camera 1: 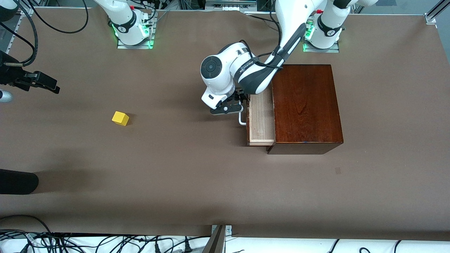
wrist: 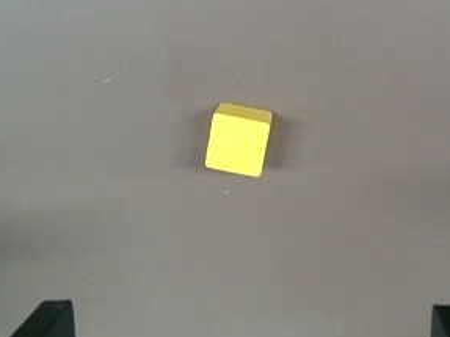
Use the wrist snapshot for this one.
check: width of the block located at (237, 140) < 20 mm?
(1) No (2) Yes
1
